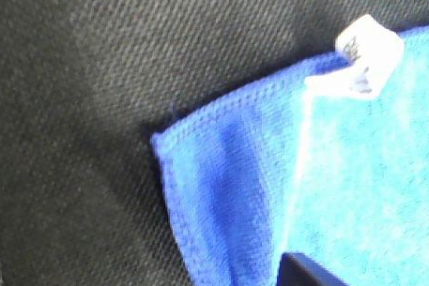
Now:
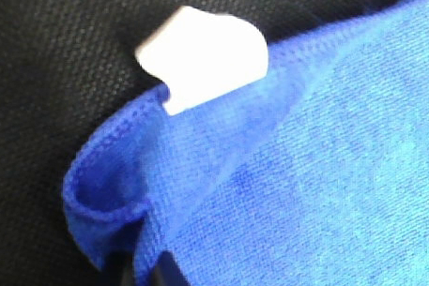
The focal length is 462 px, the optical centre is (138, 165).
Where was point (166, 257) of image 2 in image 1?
on the gripper
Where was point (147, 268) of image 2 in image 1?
on the gripper
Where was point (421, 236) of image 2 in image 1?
out of view
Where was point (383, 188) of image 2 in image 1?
out of view
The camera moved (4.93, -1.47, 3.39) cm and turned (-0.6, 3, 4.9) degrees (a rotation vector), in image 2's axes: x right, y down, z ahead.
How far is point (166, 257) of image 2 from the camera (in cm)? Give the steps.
Same point in image 1: it moves with the camera, so can't triangulate
Estimated depth: about 11.2 cm
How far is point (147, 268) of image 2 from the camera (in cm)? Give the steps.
Same point in image 1: it moves with the camera, so can't triangulate
Estimated depth: about 10.4 cm
